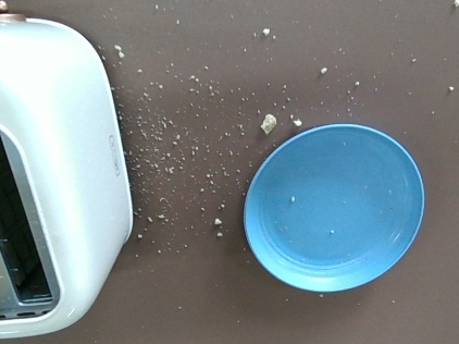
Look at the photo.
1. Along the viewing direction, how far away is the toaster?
25.3 centimetres
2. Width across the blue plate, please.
19.5 centimetres
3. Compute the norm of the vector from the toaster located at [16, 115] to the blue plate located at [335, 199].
31.6 centimetres
